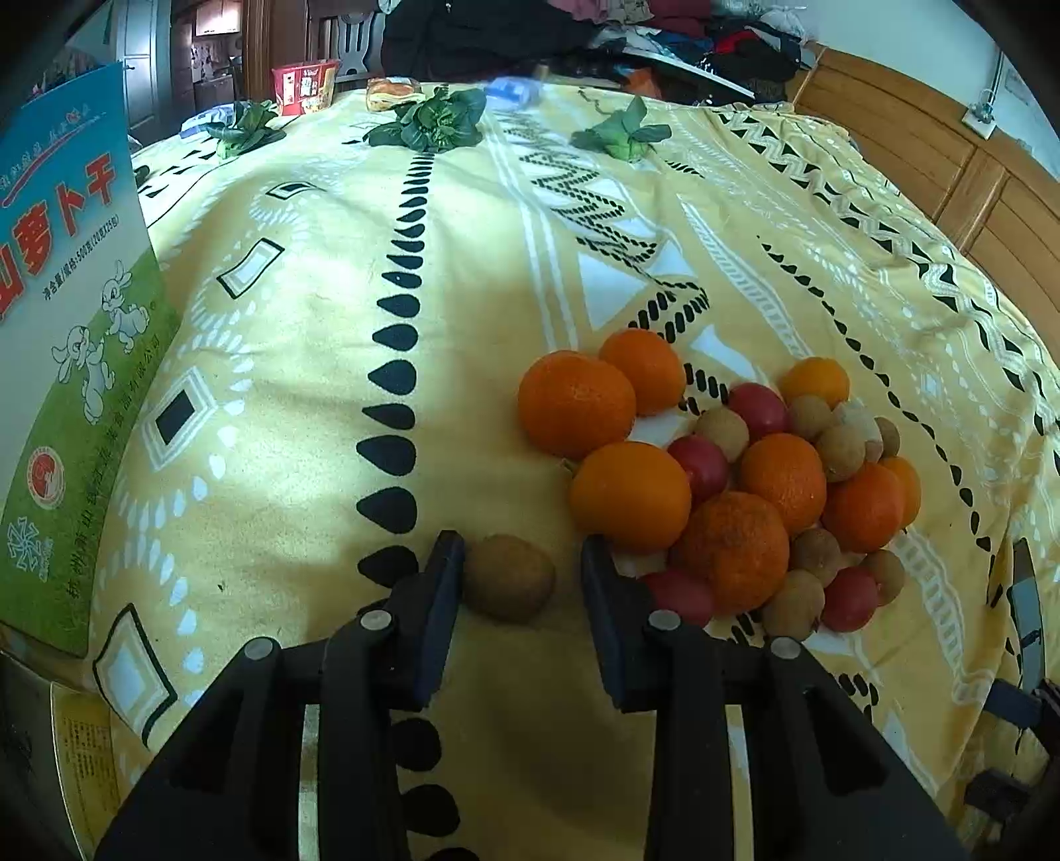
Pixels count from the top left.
Q1. Straight-line distance, the rough brown fruit near (509,578) to the red tomato near (682,593)? A rough figure will do. Write numbers in words.
A1. five centimetres

